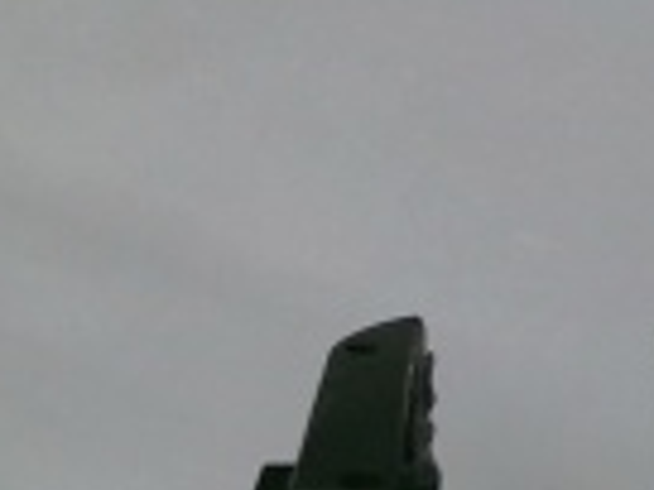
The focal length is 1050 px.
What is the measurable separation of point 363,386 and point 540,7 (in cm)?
25.1

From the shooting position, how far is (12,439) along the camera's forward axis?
0.795 feet

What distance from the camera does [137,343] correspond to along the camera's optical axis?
0.836ft

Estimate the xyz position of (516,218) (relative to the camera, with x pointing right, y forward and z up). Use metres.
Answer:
(0.048, 0.262, 0.007)

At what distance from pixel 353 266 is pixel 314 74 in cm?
7.5

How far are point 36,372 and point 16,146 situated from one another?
0.082m

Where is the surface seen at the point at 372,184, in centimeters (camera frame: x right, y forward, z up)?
(1.3, 27.8, 1.5)

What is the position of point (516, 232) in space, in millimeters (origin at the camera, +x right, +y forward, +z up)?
(48, 259, 3)

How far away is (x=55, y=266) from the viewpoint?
0.905 ft

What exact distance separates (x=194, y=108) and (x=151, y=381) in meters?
0.094

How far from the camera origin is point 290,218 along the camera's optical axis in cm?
27.4

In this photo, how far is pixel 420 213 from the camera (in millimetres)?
268

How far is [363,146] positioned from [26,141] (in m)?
0.096

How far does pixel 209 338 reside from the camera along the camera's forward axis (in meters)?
0.252

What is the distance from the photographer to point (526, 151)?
27.7 centimetres

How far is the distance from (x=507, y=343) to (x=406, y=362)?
0.147 meters

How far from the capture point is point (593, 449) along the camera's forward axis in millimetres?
214

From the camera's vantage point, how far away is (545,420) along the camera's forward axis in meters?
0.221
